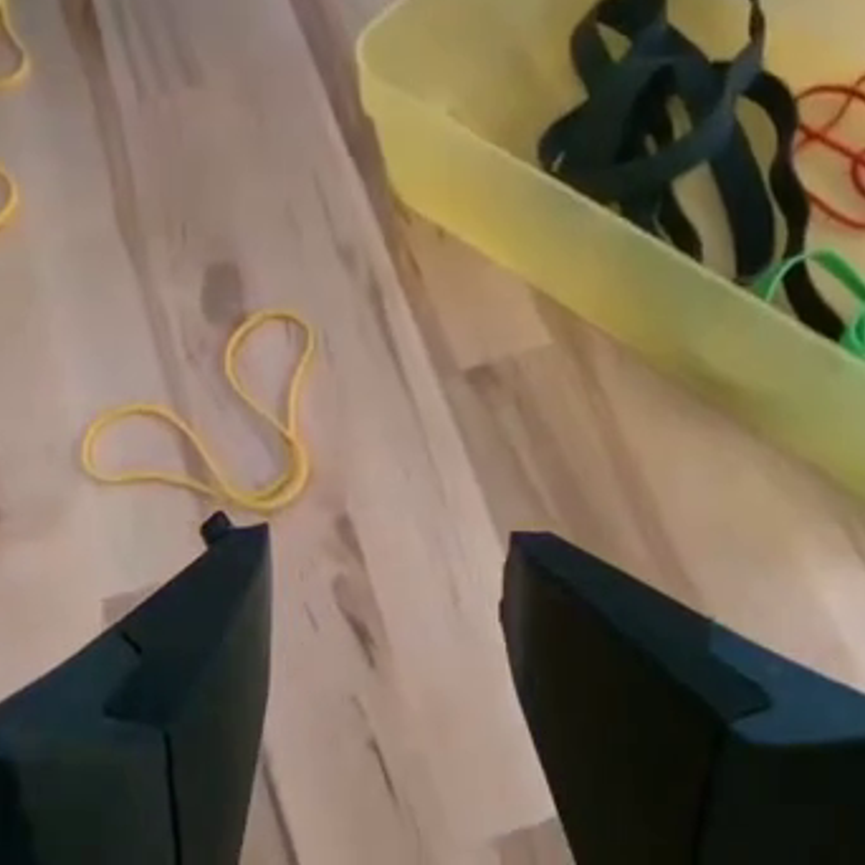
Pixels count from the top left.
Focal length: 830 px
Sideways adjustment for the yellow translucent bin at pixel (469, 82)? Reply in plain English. My estimate is 5.2 cm to the right.
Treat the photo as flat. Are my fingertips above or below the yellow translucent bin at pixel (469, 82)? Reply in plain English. The fingertips appear below the yellow translucent bin at pixel (469, 82) in the photo.
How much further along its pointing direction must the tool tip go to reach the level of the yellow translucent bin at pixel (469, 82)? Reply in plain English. About 27.8 cm along the axis.
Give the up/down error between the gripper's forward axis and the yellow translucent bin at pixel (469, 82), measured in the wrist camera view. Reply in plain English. 6.3 cm up in the wrist view.
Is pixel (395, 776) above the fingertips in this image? No.
